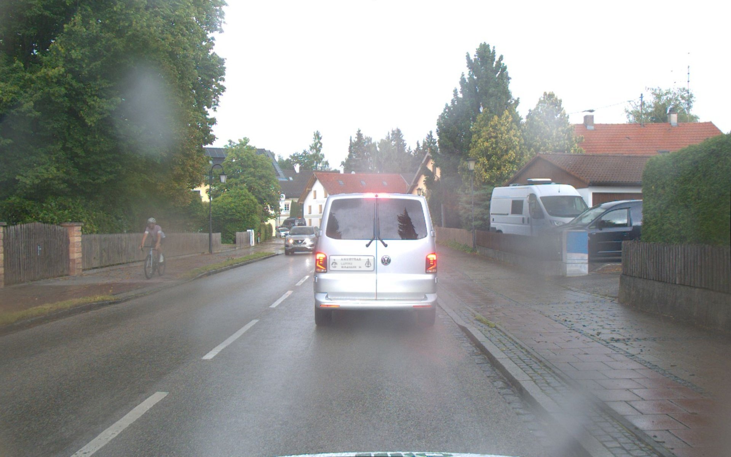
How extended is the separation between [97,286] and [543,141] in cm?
2300

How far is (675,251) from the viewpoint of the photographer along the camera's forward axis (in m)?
9.45

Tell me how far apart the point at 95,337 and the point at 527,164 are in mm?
21777

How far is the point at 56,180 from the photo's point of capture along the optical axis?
53.1 ft

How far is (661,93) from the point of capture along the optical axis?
232 feet

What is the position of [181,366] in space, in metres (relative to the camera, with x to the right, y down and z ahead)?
(-2.03, 1.44, 6.56)

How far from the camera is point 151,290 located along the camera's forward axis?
15.0 metres

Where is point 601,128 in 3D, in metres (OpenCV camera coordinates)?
(15.13, -6.00, 40.43)

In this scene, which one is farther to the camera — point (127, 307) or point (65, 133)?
point (65, 133)

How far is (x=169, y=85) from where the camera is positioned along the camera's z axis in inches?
884

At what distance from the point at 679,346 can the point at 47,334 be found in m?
8.27

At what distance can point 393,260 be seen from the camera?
8.62 meters

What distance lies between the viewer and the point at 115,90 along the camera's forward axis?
1829cm

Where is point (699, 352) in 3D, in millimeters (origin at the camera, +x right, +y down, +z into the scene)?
(3589, 1332, 6727)

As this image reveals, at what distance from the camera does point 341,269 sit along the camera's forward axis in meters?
8.68

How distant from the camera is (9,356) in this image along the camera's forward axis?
7.10 meters

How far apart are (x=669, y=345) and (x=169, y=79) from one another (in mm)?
17565

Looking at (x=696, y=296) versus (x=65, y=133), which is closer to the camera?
(x=696, y=296)

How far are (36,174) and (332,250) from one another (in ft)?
34.9

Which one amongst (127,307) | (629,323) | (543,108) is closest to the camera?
(629,323)

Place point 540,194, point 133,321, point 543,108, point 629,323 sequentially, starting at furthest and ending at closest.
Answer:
point 543,108 → point 540,194 → point 133,321 → point 629,323

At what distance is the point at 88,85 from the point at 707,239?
1567 centimetres
